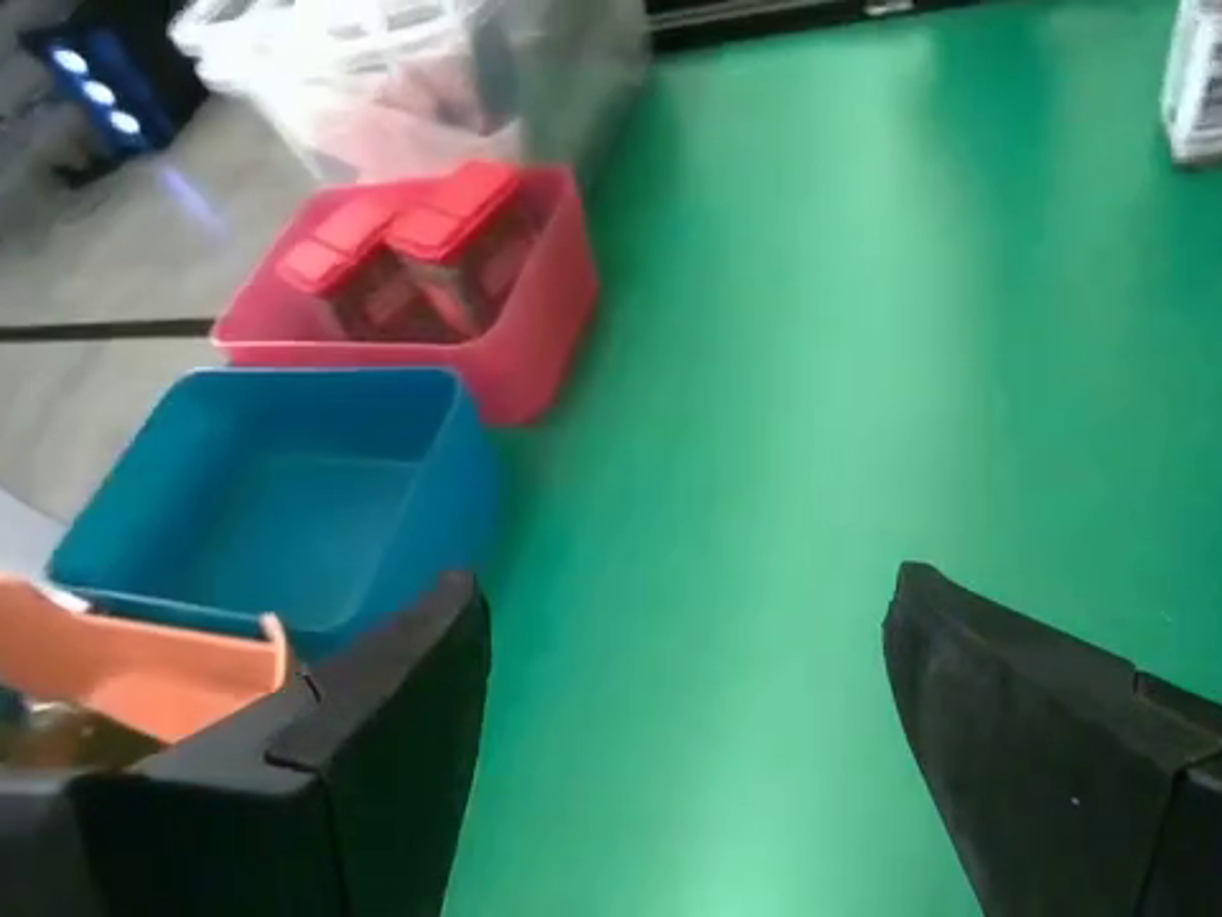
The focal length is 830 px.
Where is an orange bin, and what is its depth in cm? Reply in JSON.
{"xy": [161, 676], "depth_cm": 39.4}
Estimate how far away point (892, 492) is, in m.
0.339
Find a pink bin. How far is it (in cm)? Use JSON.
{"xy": [276, 329], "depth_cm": 46.2}
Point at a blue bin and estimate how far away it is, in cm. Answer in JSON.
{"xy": [291, 500], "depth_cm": 45.4}
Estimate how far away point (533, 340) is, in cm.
40.5
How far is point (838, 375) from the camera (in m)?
0.383
